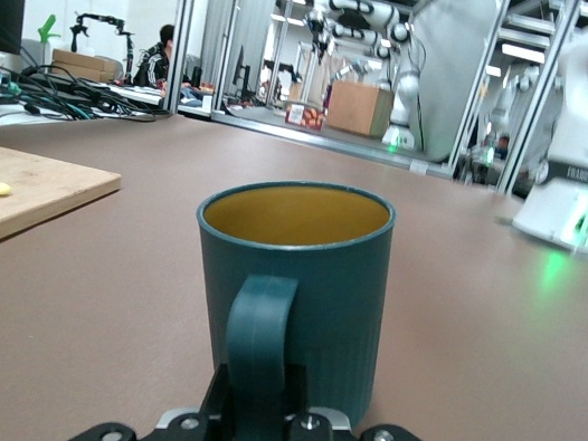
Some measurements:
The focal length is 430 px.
In camera coordinates, the spot at pixel [434, 204] has a depth of 94.8 cm.
Between the cup at pixel [300, 271] and the spot at pixel [324, 165], the object deeper in the scene is the spot at pixel [324, 165].
Depth-wise, the board at pixel [15, 193] exceeds the spot at pixel [250, 408] by 23.8 cm.
The distance from the camera to the spot at pixel [494, 353] is 32.9 cm.
In camera coordinates, the spot at pixel [320, 392] has a depth of 16.2 cm.
Going straight from the cup at pixel [300, 271] to the spot at pixel [320, 392] covers 5.3 cm.
Relative to the camera, the spot at pixel [580, 434] sits at a depth of 25.3 cm.
The spot at pixel [533, 393] lies at roughly 28.5 cm from the camera.
